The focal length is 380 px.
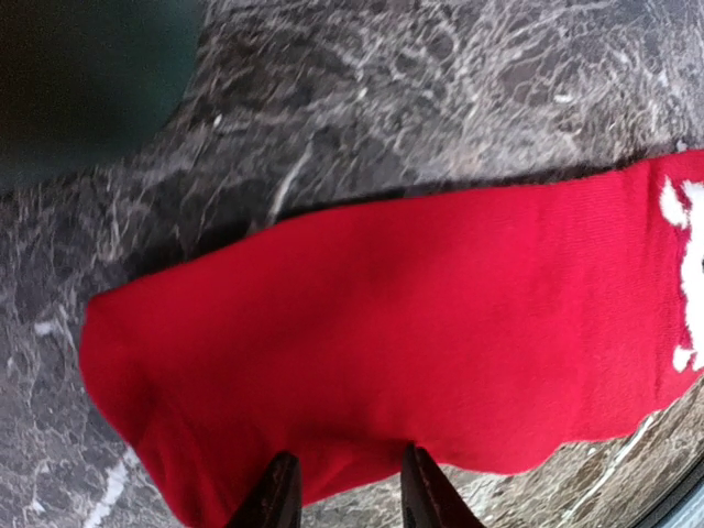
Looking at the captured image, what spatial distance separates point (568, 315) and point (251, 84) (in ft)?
0.332

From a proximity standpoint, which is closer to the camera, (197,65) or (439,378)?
(197,65)

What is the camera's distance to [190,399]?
9.3cm

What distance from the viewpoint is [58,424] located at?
91 mm

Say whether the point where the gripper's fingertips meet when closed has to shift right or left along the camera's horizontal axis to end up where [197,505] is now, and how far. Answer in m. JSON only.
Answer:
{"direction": "left", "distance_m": 0.048}

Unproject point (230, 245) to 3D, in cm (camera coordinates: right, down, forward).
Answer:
(-2.5, -0.4, 8.3)

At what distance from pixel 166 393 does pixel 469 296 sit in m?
0.085

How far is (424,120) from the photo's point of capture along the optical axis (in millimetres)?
81

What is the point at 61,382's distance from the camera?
0.088 metres

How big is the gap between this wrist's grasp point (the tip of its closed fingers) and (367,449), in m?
0.008

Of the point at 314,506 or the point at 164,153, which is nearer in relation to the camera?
the point at 164,153

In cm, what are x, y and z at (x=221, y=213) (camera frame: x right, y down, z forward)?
(-2.7, -1.2, 8.2)

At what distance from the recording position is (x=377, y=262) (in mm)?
88

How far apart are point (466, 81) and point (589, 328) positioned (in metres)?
0.076

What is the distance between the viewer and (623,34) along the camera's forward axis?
79 millimetres

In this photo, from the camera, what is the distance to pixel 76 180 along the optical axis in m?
0.077

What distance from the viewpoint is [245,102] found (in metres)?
0.077

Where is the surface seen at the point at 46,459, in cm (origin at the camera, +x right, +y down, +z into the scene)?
(-10.6, 6.9, 9.4)

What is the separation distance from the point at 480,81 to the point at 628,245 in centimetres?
6.5

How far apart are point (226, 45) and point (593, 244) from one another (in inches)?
4.20

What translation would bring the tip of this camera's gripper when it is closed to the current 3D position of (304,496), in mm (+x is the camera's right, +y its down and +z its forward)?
(-14, 18, 9)

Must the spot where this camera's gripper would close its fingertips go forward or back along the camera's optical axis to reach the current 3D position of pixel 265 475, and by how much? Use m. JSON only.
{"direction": "back", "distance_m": 0.017}

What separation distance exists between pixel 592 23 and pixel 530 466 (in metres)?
0.137

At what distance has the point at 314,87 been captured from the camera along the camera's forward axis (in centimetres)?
7.8
